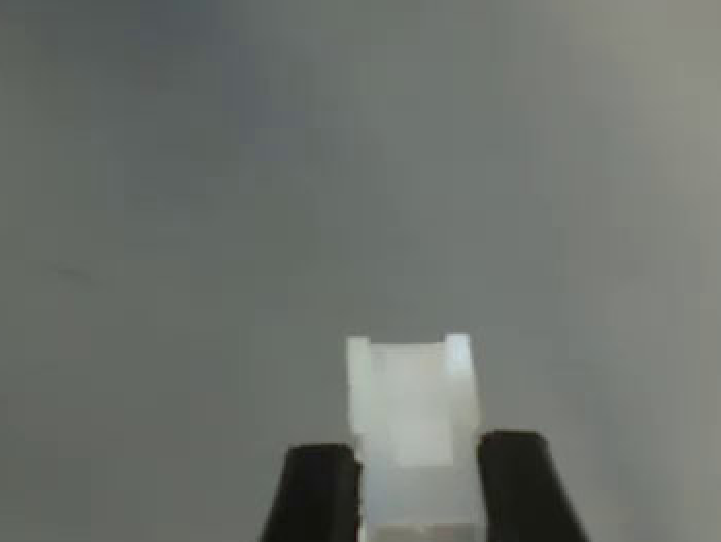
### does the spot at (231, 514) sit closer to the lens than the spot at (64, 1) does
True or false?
false

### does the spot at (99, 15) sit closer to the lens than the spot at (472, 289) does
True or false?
true

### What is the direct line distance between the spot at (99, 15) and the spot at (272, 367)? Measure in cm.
Looks like 5.6 centimeters.

